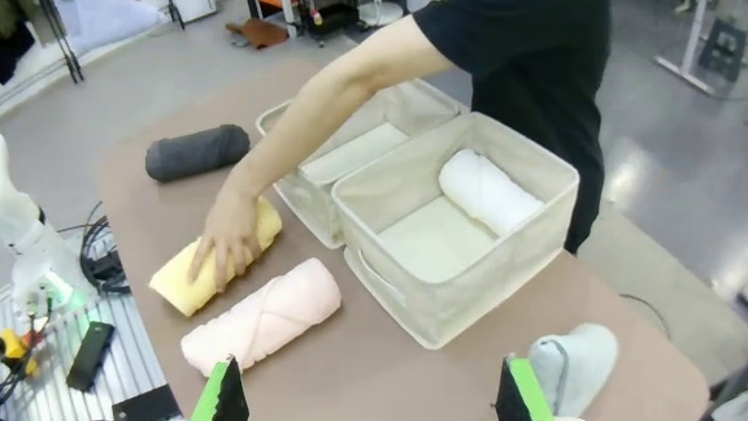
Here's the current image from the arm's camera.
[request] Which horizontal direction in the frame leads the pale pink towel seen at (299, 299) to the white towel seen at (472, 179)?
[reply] Right.
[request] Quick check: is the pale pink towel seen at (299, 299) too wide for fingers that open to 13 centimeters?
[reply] No.
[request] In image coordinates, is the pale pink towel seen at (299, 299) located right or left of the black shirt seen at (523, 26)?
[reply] Left.
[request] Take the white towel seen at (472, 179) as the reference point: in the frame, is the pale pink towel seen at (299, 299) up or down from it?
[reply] Down.
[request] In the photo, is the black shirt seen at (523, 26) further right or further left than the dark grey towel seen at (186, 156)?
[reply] Right.
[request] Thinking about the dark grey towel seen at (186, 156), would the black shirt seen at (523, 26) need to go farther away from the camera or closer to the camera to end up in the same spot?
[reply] Farther.
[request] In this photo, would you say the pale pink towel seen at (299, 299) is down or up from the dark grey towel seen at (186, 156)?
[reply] Down.
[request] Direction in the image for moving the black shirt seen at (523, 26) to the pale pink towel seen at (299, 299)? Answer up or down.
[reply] Down.
